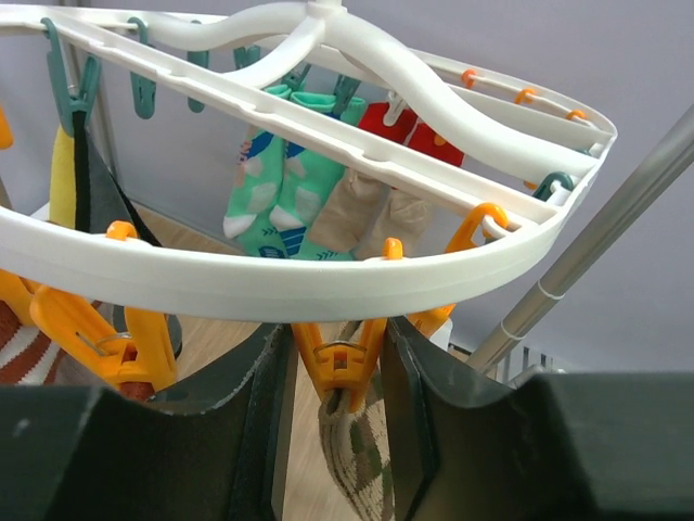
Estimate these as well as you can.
Operator: Measure the gap from the fingertips to the orange peg located at (338,364).
Options: 2.4 centimeters | 1.4 centimeters
Robot: 2.4 centimeters
